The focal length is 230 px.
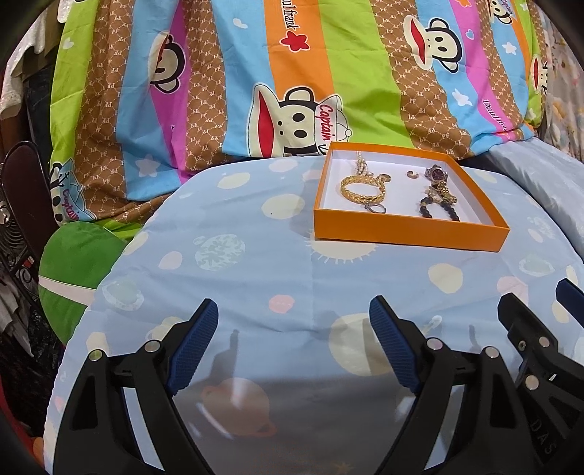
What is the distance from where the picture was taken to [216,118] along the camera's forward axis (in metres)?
0.443

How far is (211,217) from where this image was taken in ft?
0.849

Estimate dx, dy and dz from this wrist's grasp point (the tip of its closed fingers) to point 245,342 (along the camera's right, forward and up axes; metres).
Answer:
(-0.031, 0.010, -0.038)

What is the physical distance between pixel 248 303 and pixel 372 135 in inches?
16.70

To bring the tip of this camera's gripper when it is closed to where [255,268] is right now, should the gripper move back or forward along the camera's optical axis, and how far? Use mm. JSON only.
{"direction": "forward", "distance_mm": 60}

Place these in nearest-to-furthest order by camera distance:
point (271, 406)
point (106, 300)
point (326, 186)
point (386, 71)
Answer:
point (271, 406) → point (106, 300) → point (326, 186) → point (386, 71)

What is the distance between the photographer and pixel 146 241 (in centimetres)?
23.9

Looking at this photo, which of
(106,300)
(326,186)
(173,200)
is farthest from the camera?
(173,200)

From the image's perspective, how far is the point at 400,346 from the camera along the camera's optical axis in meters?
0.072

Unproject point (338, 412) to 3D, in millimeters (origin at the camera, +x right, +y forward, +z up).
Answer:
(27, 98, -100)

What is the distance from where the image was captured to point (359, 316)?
0.145 meters

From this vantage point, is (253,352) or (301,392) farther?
(253,352)

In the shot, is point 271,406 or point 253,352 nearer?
point 271,406

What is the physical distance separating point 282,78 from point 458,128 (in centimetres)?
39.9

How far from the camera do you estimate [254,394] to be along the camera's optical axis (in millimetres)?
111

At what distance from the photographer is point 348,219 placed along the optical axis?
0.186m

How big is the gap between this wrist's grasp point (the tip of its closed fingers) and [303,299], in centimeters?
3.5

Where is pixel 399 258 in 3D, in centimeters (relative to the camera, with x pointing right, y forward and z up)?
(9.4, 17.8, -1.9)

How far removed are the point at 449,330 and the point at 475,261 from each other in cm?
8.5

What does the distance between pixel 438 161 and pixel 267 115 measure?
13.27 inches

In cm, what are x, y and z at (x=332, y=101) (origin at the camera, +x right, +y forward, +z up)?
(8.5, 40.3, 28.3)

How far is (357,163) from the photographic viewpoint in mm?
310

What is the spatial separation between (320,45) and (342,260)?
1.622ft

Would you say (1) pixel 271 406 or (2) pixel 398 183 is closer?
(1) pixel 271 406

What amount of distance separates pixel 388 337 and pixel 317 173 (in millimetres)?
267

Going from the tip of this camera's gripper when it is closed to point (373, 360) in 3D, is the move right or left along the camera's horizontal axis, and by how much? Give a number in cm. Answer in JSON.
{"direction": "right", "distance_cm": 5.1}

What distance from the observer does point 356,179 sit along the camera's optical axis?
28.4cm
